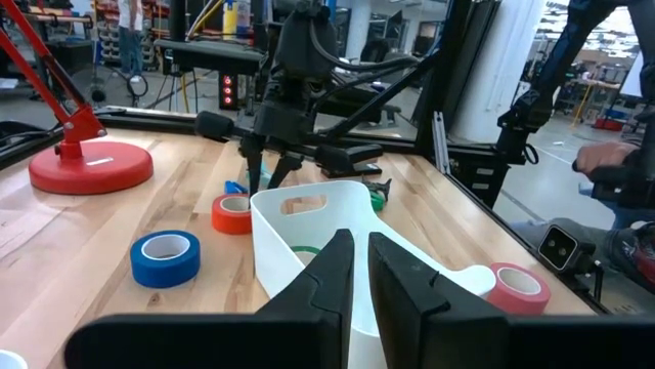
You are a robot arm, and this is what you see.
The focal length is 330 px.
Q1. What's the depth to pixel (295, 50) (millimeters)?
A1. 322 mm

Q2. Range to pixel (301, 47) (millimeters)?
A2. 321 mm

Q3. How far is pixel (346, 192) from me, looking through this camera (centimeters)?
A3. 35 cm

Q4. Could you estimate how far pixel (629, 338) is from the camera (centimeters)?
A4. 4 cm

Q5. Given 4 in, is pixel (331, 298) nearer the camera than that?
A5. Yes

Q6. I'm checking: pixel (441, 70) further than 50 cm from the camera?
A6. Yes

